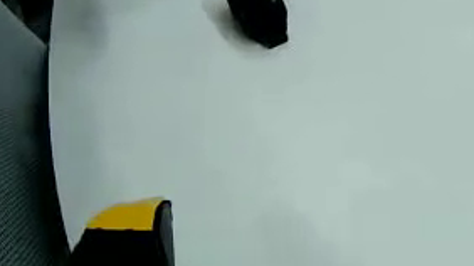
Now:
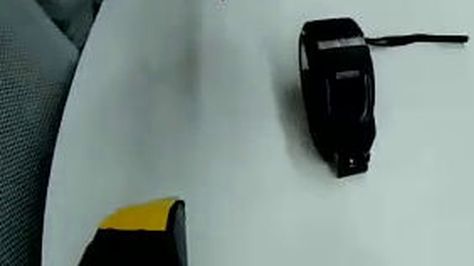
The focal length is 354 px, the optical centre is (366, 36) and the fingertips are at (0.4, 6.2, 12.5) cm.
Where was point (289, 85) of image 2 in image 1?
[220, 11]
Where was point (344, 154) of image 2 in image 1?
[269, 34]
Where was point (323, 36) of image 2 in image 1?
out of view
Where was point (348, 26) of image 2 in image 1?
out of view
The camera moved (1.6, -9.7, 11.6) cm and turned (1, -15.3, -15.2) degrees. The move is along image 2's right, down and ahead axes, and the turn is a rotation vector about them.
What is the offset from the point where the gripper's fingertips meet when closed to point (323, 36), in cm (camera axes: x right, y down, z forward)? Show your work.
In image 1: out of view, so can't triangulate
Depth ≈ 24.4 cm
Right of the camera = (x - centre x) × depth / focal length = (323 - 366) × 24.4 / 354 = -3.0 cm
Down from the camera = (y - centre y) × depth / focal length = (36 - 36) × 24.4 / 354 = 0.0 cm
From the fingertips = (right, down, depth) - fingertips = (-3.0, 0.0, 24.4) - (0.4, 6.2, 12.5) = (-3.4, -6.2, 11.9) cm
Between the fingers? no
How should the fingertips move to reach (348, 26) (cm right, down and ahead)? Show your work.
In image 1: out of view, so can't triangulate
Depth ≈ 25.5 cm
Right of the camera = (x - centre x) × depth / focal length = (348 - 366) × 25.5 / 354 = -1.3 cm
Down from the camera = (y - centre y) × depth / focal length = (26 - 36) × 25.5 / 354 = -0.7 cm
From the fingertips = (right, down, depth) - fingertips = (-1.3, -0.7, 25.5) - (0.4, 6.2, 12.5) = (-1.7, -6.9, 13.0) cm
Between the fingers? no
